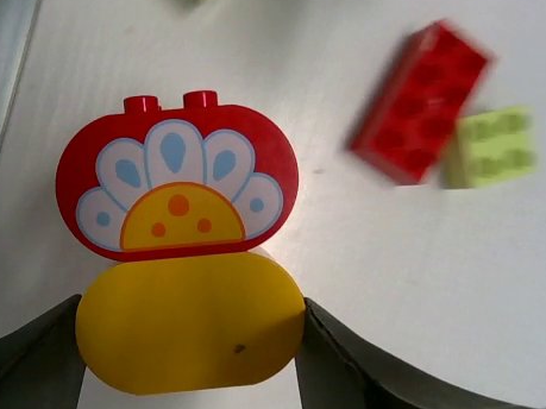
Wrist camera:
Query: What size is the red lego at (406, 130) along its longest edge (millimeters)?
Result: 65 millimeters
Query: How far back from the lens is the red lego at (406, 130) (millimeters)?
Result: 198 millimeters
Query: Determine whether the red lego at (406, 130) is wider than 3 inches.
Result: no
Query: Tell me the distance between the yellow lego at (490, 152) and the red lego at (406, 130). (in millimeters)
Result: 42 millimeters
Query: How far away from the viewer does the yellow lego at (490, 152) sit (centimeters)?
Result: 20.4 centimeters
